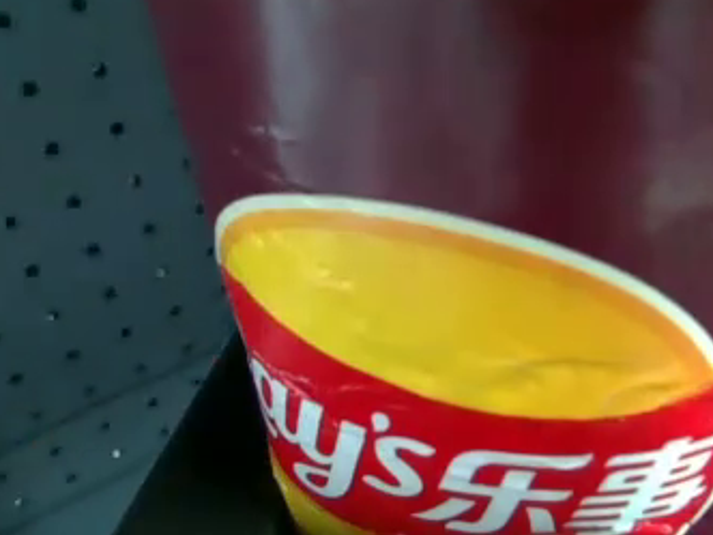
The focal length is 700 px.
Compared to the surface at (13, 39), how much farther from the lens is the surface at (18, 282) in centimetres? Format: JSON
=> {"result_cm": 4.8}
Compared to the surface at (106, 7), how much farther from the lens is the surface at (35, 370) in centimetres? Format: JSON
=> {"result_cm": 6.5}
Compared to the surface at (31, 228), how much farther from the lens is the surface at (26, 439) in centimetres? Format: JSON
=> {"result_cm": 5.1}
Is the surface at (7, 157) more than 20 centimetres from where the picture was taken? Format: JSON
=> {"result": true}
